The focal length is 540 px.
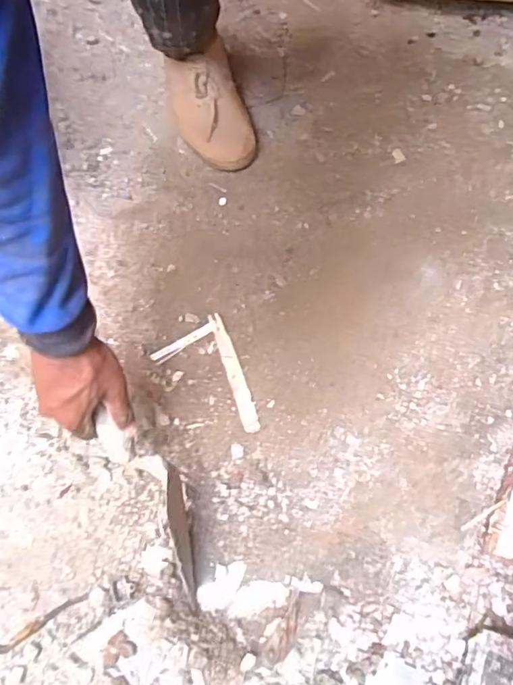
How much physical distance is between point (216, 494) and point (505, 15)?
0.877 m

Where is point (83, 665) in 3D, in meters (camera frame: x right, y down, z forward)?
(-0.187, 0.348, 0.582)

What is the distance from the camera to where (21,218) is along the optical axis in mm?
335

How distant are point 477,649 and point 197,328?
18.15 inches

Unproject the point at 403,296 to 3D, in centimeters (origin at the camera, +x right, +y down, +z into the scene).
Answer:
(19.1, -5.9, 69.8)

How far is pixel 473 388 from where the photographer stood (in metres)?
0.654

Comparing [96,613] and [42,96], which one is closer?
[42,96]

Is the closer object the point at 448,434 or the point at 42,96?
the point at 42,96

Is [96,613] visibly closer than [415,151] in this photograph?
Yes

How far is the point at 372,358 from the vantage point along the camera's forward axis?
0.661 meters

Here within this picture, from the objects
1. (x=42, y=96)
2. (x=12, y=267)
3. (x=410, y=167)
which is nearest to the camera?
(x=42, y=96)

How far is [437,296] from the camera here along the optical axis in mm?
697

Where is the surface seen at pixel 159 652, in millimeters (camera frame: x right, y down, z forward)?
(-103, 330, 574)

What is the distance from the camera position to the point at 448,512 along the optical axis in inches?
24.02

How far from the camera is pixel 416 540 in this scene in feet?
2.001

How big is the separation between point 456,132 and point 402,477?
51.4cm

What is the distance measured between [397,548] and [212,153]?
21.59 inches

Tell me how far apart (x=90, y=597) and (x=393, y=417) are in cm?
39.9

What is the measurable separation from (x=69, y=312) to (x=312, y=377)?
1.066 ft

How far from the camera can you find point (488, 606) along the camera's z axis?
585 mm

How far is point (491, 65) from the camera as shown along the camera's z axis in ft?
2.755

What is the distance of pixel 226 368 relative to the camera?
0.655m

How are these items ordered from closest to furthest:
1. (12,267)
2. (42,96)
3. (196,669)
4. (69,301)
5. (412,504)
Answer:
1. (42,96)
2. (12,267)
3. (69,301)
4. (196,669)
5. (412,504)
